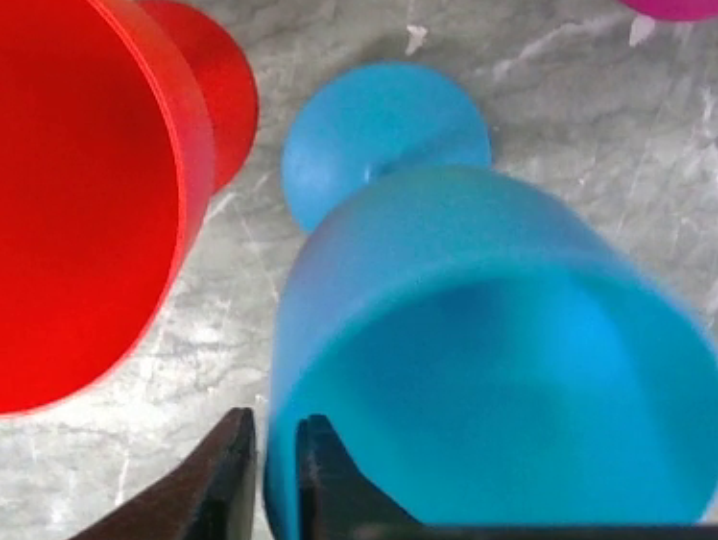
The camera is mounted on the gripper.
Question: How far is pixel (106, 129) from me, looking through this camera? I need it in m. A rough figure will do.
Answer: 0.23 meters.

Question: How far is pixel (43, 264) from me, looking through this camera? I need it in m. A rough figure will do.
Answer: 0.18 meters.

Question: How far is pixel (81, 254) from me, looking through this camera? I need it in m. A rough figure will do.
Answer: 0.19 meters.

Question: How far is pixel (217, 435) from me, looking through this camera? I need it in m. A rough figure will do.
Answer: 0.12 meters.

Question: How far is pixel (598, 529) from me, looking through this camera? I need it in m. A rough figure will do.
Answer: 0.03 meters.

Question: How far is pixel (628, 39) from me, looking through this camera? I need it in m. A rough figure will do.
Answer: 0.28 meters.

